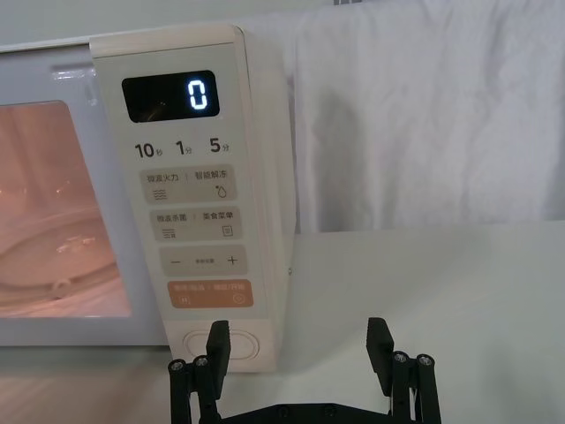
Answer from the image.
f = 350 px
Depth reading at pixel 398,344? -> 30.5 centimetres
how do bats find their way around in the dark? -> many bats use echolocation, making sounds and listening for the echoes.
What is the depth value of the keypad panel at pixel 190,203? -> 21.5 centimetres
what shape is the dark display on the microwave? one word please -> rectangular
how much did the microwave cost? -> can't tell from the photo
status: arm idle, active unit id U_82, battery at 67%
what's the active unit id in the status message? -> the active unit id is U_82.
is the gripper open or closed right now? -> it's open
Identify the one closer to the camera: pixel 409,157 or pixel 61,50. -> pixel 61,50
